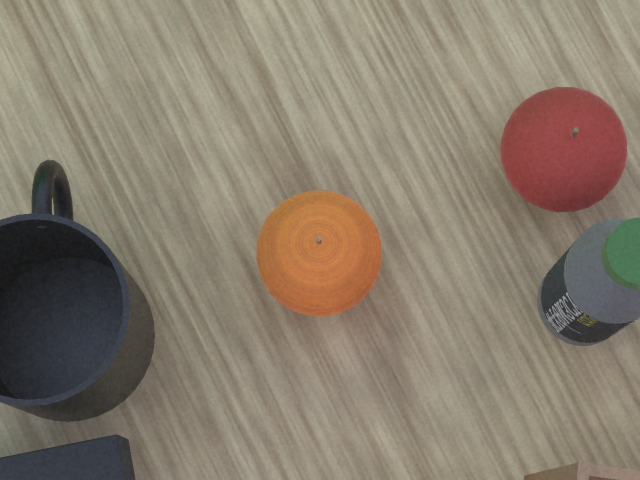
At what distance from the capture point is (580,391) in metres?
0.79

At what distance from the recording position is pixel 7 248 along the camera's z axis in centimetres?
74.2

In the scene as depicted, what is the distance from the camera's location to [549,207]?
77.7 cm

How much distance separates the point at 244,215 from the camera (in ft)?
2.66

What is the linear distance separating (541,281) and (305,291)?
138 mm

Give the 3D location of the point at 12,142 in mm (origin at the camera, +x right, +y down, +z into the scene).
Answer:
(-170, -54, 818)

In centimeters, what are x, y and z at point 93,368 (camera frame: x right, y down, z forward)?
(-12.1, 6.9, 79.0)

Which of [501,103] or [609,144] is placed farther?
[501,103]

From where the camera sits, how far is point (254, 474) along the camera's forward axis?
2.571 ft

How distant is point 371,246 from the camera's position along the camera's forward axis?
0.76m

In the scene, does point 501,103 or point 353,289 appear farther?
point 501,103

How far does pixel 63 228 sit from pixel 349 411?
18.6 centimetres

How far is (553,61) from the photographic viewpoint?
82.6cm

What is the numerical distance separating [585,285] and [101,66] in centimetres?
30.6

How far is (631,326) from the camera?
79.8 cm

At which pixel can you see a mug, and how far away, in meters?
(66, 312), 0.796 meters

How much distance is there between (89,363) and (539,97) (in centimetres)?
27.7

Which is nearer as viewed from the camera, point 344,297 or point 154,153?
point 344,297
